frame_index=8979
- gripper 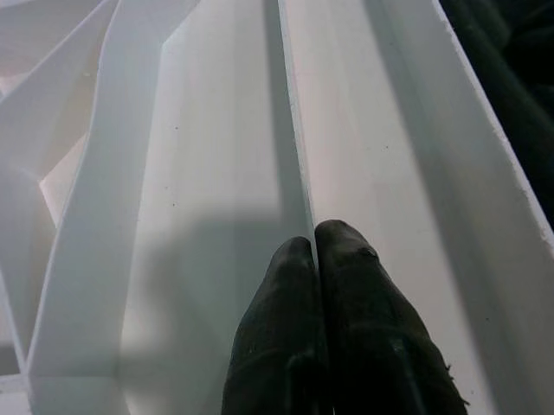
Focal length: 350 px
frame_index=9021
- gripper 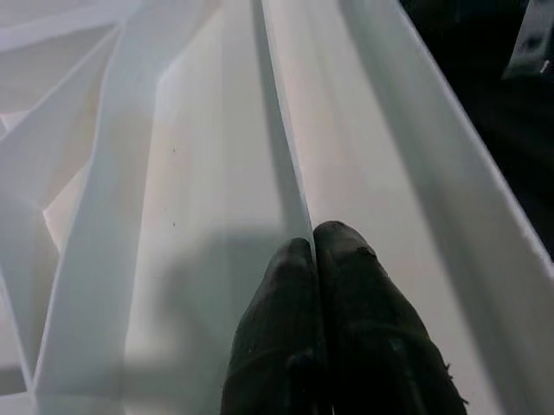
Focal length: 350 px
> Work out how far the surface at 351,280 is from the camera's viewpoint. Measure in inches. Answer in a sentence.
From the viewpoint of this photo, the surface at 351,280 is 2.6 inches away.
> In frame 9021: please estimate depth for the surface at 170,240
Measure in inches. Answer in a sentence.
From where the picture was taken, the surface at 170,240 is about 5.5 inches away.
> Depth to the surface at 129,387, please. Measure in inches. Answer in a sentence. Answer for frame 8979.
The distance between the lens and the surface at 129,387 is 4.4 inches.
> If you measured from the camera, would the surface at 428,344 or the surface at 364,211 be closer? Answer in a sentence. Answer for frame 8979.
Of the surface at 428,344 and the surface at 364,211, the camera is closer to the surface at 428,344.
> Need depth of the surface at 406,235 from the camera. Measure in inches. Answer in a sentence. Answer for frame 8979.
Along the camera's viewing axis, the surface at 406,235 is 4.7 inches out.
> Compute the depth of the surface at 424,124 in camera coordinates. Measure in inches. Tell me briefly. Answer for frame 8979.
The camera depth at the surface at 424,124 is 5.5 inches.
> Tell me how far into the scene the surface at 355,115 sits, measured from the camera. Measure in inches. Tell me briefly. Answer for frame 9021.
The depth of the surface at 355,115 is 5.7 inches.
